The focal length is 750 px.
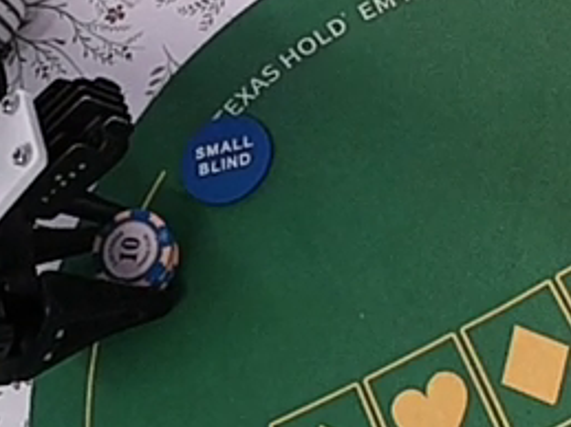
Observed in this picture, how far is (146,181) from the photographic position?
0.387 metres

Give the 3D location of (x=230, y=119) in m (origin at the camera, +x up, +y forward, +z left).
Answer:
(0.047, 0.380, 0.027)

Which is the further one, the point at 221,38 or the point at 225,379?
the point at 221,38

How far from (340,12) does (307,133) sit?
0.239 ft

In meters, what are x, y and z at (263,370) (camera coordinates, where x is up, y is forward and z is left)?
(-0.068, 0.324, 0.009)

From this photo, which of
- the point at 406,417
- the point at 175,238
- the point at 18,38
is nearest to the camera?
the point at 406,417

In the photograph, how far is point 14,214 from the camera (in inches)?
10.82

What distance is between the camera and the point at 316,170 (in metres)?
0.355

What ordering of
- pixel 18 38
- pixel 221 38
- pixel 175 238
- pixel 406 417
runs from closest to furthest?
pixel 406 417 < pixel 175 238 < pixel 221 38 < pixel 18 38

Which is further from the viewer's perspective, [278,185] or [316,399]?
[278,185]

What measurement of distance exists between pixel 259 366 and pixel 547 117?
170 mm

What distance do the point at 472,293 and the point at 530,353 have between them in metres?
0.035

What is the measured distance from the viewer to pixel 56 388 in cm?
35.7

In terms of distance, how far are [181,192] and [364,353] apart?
0.417ft

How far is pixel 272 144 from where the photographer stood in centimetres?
36.8

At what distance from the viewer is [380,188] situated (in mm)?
340

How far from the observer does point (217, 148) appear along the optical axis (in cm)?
37.6

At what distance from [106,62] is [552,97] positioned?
255 mm

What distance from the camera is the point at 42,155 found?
9.47 inches

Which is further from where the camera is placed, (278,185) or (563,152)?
(278,185)

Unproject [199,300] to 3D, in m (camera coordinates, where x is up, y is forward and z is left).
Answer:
(-0.041, 0.349, 0.040)

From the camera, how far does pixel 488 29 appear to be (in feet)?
1.154
